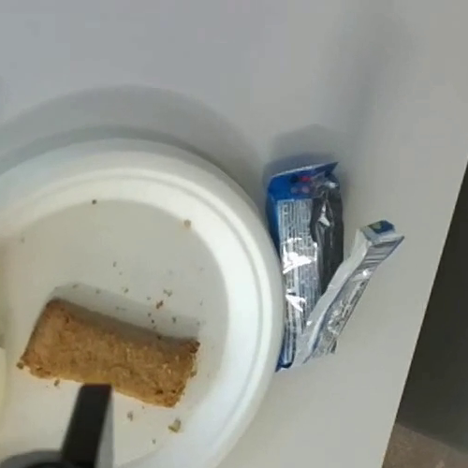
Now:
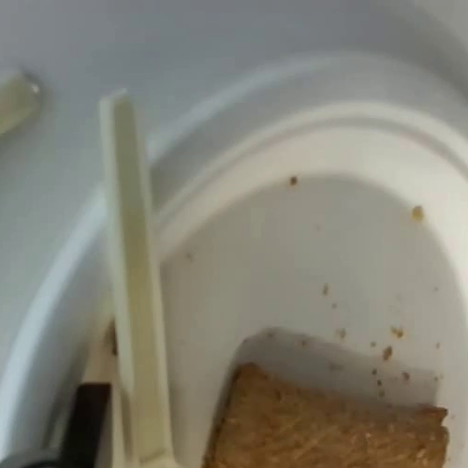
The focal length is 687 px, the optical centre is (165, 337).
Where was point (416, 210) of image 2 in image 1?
[186, 221]
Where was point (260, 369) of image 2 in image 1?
[63, 304]
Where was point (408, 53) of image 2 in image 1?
[184, 128]
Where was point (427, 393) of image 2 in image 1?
[190, 331]
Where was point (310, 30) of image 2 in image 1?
[109, 118]
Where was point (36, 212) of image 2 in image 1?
out of view
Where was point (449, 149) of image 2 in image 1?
[194, 192]
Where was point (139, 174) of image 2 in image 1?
out of view
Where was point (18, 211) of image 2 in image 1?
out of view
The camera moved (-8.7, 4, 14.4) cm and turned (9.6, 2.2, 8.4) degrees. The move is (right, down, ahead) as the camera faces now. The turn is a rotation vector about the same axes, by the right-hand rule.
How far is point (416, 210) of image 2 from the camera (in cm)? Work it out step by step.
Same point in image 1: (186, 221)
Lens distortion: small
Corrected for the turn = (186, 221) rotated by (-9.6, -2.2, -8.4) degrees = (151, 337)
Shift in x = 151 - 416 = -265 px
Pixels from centre = 151 - 165 = -14 px
Depth = (focal length * move right - pixels from centre * move ahead) / shift = (687 * (-8.7) - (-14) * 14.4) / (-265) = (-5976.9 - (-201.6)) / (-265) = -5775.3 / (-265) = 21.8 cm
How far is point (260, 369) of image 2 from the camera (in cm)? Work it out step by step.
Same point in image 1: (63, 304)
Lens distortion: small
Corrected for the turn = (63, 304) rotated by (-9.6, -2.2, -8.4) degrees = (40, 437)
Shift in x = 40 - 260 = -220 px
Pixels from centre = 40 - 165 = -125 px
Depth = (focal length * move right - pixels from centre * move ahead) / shift = (687 * (-8.7) - (-125) * 14.4) / (-220) = (-5976.9 - (-1800)) / (-220) = -4176.9 / (-220) = 19.0 cm
